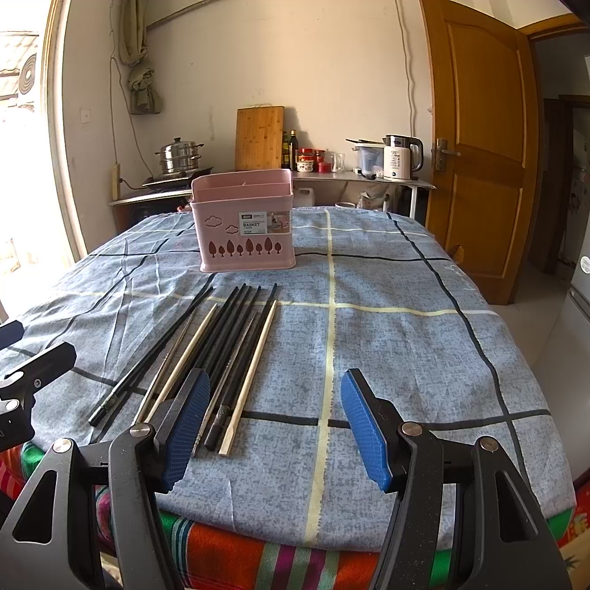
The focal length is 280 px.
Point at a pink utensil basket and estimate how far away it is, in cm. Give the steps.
Pixel: (243, 224)
Edge pixels: (194, 223), (291, 218)
Apparent span = sqrt((291 - 194)^2 + (223 - 218)^2) = 97 px
Actual span ≈ 13.9 cm
Depth = focal length * actual span / apparent span = 280 * 13.9 / 97 = 40.1 cm
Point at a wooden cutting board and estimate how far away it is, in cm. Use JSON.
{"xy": [258, 138], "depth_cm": 152.4}
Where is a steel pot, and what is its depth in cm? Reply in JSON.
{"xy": [180, 156], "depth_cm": 141.0}
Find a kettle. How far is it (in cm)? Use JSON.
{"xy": [397, 152], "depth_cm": 109.6}
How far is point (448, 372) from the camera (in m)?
0.212
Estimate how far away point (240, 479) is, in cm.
15.4
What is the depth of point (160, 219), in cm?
73.8
